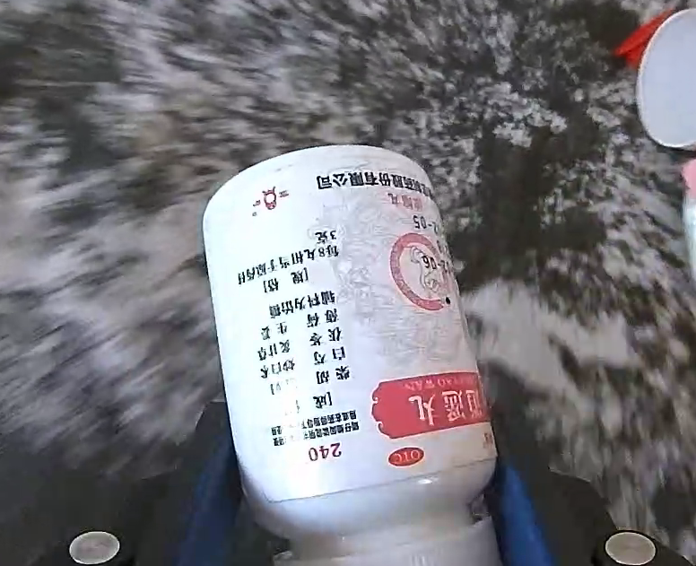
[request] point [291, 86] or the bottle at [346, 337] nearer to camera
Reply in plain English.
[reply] Going with the bottle at [346, 337].
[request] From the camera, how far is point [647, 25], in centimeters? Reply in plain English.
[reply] Maybe 25.6 cm.
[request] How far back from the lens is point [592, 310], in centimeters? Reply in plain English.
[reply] About 22.2 cm from the camera.
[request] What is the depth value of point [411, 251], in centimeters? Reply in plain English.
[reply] Roughly 10.8 cm from the viewpoint.
